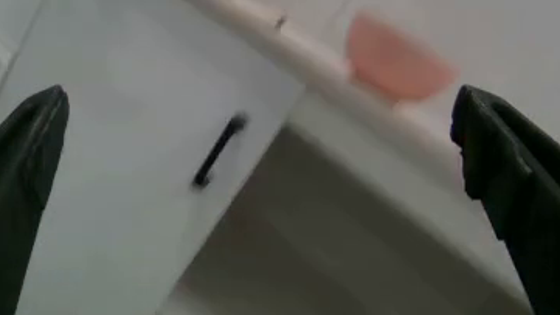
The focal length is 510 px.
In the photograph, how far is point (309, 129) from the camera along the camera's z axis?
54.0 centimetres

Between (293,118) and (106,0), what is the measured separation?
0.996 feet

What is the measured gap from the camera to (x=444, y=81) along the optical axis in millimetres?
599

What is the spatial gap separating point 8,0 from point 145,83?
286 millimetres

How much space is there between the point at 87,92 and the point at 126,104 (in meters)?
0.067

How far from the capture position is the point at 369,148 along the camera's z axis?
51.8cm

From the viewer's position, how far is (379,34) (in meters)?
0.582

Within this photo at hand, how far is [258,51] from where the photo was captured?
21.72 inches

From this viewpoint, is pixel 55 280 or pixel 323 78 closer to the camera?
pixel 323 78

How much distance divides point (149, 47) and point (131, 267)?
0.279 m

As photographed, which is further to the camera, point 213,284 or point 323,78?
point 213,284

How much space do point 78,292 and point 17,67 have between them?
1.089ft

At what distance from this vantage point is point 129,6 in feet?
2.017

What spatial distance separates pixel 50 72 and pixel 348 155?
430 mm

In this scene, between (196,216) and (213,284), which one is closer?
(196,216)

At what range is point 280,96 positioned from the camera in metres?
0.549

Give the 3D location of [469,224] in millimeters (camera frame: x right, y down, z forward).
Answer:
(172, 61, 490)

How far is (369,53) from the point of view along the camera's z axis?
58.7cm

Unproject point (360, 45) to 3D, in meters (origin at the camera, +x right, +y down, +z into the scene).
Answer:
(0.094, -0.134, 0.606)

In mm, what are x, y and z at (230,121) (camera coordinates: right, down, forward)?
(-58, -40, 559)

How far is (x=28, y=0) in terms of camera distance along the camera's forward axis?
2.229 feet
